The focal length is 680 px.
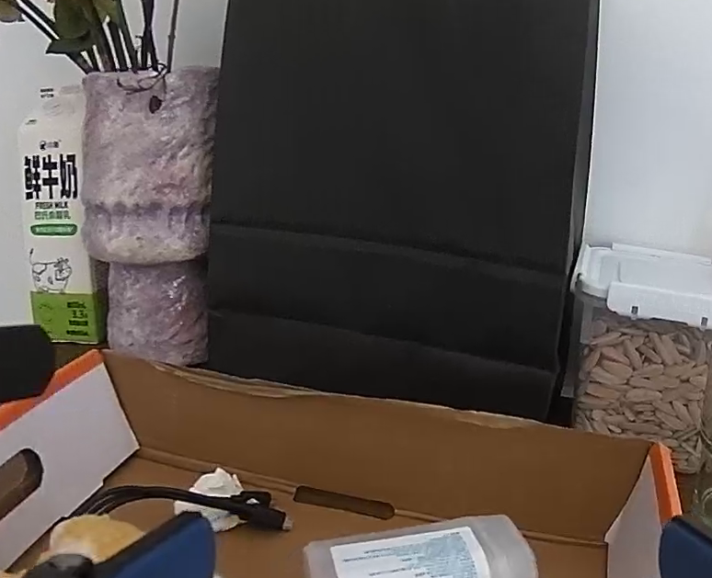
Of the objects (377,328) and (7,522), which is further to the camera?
(377,328)

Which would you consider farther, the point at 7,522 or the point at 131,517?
the point at 131,517

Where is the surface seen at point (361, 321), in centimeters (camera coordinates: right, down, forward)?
(0.4, 2.2, 45.9)

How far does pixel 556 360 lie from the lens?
40.8 centimetres

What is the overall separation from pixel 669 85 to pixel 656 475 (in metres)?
0.296

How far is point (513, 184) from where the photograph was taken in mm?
391

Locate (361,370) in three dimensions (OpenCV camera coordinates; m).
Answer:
(0.004, 0.056, 0.467)

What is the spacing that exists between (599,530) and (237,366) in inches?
11.36

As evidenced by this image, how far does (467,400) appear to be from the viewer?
438 millimetres

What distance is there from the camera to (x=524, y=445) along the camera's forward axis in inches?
12.95

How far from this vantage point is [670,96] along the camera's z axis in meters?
0.443

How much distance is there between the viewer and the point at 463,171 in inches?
15.93

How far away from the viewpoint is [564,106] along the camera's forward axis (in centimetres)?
36.2

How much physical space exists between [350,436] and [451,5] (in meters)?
0.259

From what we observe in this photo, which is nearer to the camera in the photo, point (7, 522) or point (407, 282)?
point (7, 522)

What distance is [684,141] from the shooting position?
44.8cm

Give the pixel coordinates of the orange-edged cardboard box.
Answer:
(400, 429)

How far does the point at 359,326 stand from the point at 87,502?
8.29 inches
